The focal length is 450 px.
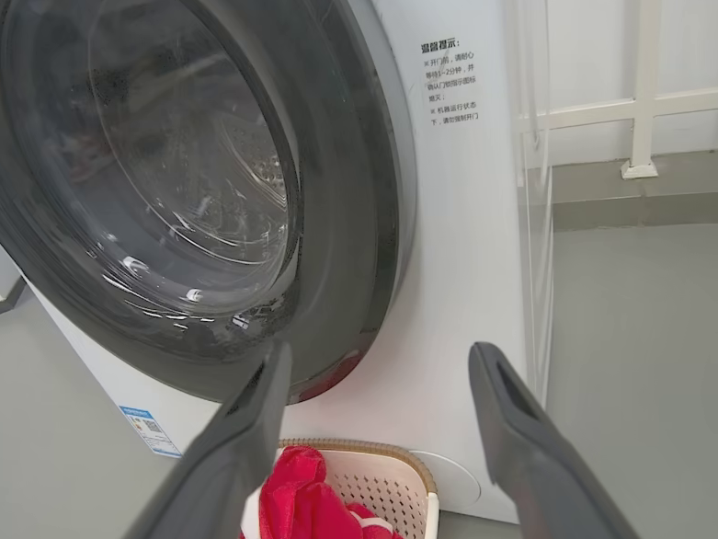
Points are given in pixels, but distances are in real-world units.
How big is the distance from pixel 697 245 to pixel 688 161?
0.305m

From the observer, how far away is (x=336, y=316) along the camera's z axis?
34.8cm

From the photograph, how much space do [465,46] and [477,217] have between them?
10.5cm

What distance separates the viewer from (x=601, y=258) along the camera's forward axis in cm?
97.9

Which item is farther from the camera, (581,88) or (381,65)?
(581,88)

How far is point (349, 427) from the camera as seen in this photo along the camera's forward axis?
49.2cm

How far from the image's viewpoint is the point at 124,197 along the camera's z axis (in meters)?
0.516

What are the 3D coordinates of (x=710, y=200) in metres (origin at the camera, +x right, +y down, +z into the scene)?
(0.760, -0.149, 0.978)

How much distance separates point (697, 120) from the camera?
113.1 centimetres

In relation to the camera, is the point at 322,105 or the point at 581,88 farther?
the point at 581,88

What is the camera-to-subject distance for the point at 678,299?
0.803m

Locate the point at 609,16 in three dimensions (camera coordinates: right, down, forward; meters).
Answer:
(0.561, -0.566, 1.054)

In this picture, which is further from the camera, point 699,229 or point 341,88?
point 699,229

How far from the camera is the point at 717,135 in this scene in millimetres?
1134

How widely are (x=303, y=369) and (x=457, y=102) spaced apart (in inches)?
9.53

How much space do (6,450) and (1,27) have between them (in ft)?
2.912

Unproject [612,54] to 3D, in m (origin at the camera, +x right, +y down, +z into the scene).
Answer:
(0.587, -0.497, 1.087)

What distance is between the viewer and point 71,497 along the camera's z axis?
73.3 cm

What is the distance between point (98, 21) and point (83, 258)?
23.6 cm

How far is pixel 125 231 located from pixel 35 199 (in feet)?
0.292

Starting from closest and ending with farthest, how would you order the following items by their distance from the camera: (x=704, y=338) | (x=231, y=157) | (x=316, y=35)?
1. (x=316, y=35)
2. (x=231, y=157)
3. (x=704, y=338)

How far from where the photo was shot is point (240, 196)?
445 millimetres

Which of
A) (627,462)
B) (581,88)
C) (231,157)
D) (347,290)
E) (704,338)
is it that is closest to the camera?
(347,290)
